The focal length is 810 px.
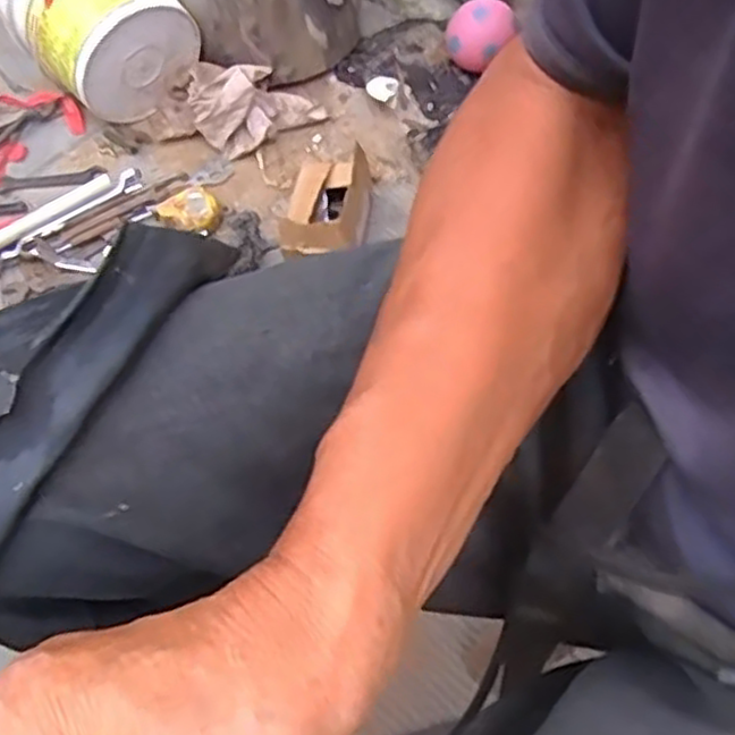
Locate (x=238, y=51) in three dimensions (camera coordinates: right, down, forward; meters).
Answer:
(-0.170, -0.417, 1.019)

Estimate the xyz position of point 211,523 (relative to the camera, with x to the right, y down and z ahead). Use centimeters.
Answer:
(-5.9, 5.7, 30.9)

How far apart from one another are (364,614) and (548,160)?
0.166 metres

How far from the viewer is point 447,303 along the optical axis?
0.272 meters

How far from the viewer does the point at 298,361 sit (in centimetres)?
31.7

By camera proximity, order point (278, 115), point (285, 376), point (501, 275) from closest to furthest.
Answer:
1. point (501, 275)
2. point (285, 376)
3. point (278, 115)

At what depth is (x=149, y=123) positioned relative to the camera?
1027 mm

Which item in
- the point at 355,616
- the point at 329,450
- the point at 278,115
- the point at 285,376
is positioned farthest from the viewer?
the point at 278,115

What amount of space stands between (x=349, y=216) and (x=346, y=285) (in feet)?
1.800

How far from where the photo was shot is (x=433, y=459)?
0.248m

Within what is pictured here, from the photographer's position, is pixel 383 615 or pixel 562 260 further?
pixel 562 260

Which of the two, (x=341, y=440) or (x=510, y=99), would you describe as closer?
(x=341, y=440)

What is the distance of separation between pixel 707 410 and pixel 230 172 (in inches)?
31.52

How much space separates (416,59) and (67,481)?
947 mm

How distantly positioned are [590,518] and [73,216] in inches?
30.41

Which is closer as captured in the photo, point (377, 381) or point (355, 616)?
point (355, 616)

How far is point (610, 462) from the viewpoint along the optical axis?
333mm

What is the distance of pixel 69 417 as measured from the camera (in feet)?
0.906

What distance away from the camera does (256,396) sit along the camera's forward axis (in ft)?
1.023

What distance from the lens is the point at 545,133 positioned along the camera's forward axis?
289 mm

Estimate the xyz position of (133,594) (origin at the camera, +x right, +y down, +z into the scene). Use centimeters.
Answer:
(-9.6, 9.1, 33.5)

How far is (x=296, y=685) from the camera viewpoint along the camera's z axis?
20.8cm

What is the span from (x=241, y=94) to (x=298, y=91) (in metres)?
0.116
